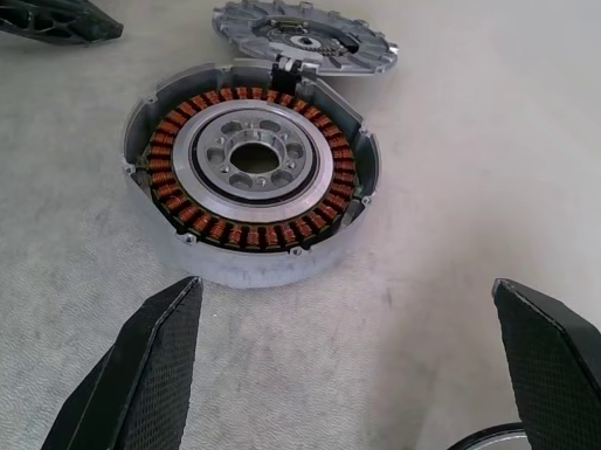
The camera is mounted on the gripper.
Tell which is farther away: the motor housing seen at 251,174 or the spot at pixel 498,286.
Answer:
It would be the motor housing seen at 251,174.
